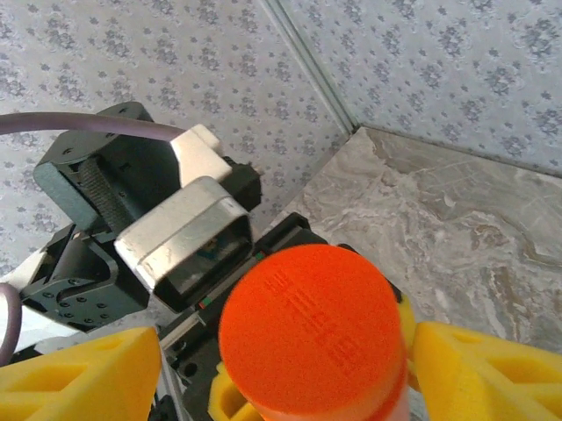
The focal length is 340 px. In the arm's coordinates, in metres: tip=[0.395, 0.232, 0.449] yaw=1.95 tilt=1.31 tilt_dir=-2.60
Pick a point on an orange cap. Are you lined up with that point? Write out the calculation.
Orange cap: at (313, 351)
Where the gripper would land if lowered vertically: (286, 340)
Error right in the image ~ 0.010 m
Error up in the image ~ -0.008 m
Image right, in the arm's axes = (cos(yaw), sin(yaw)) = (cos(1.95), sin(1.95)) = (-0.370, 0.929)
Image up, in the arm's axes = (-sin(yaw), cos(yaw)) = (-0.929, -0.370)
Move = error right * image right + error up * image up = 0.010 * (-0.370, 0.929) + (-0.008) * (-0.929, -0.370) = (0.004, 0.012) m
Goal = tip + move = (0.395, 0.232) + (0.004, 0.012) = (0.399, 0.244) m
Distance to move = sqrt(0.004**2 + 0.012**2) = 0.013 m
Lined up (within 0.02 m)? 0.013 < 0.02, so yes
